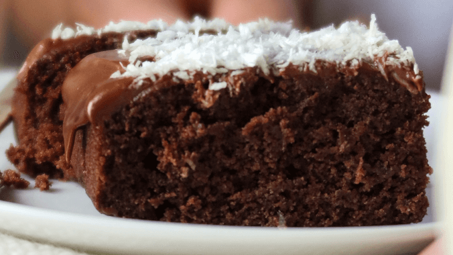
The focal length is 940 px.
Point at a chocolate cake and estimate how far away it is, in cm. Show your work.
Location: (229, 123)
Endpoints: (15, 106), (423, 139)
Apparent span = √((423 − 15)² + (139 − 106)²) = 409 px
Real span ≈ 9.5 cm
Depth = focal length × real span / apparent span = 940 × 9.5 / 409 = 21.8 cm
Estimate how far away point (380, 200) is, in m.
0.22
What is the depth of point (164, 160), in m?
0.21
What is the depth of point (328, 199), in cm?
21.9
